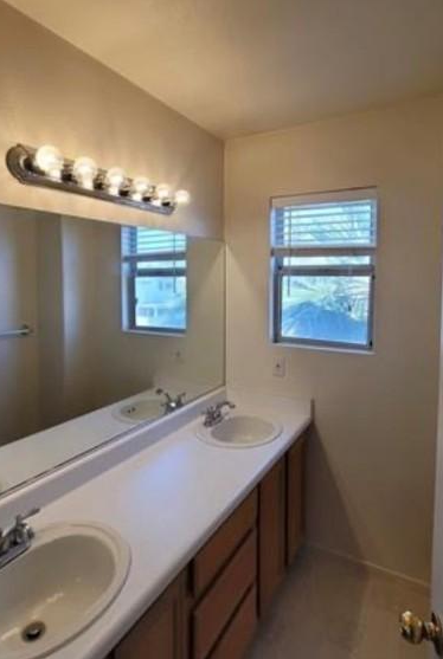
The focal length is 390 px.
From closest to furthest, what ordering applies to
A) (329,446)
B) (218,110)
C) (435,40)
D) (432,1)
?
(432,1)
(435,40)
(218,110)
(329,446)

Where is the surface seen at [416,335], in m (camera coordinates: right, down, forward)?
(0.99, 0.02, 1.94)

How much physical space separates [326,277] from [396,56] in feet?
3.68

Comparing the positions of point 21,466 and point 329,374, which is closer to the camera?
point 21,466

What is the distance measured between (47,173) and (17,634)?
1348 millimetres

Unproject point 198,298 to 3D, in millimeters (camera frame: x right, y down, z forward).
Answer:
(-137, -202, 2374)

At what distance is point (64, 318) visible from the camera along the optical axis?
1653 mm

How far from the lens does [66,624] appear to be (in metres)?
1.14

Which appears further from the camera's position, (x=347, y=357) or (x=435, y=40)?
(x=347, y=357)

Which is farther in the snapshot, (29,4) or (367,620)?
(367,620)

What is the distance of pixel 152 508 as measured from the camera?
1.45 meters

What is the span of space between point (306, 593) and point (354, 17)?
256 centimetres

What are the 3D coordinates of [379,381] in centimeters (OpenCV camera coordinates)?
(84, 26, 208)

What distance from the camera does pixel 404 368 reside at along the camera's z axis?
2.00 meters

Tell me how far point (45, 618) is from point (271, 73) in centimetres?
203

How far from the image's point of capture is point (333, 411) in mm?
2239

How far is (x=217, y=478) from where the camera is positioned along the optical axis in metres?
1.64

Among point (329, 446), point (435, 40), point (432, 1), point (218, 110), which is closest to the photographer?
point (432, 1)

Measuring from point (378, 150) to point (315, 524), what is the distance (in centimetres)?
213

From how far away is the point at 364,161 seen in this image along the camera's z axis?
1.93 metres

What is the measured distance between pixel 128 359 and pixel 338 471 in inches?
52.4

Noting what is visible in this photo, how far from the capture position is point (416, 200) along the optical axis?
184cm

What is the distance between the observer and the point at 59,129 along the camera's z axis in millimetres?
1372
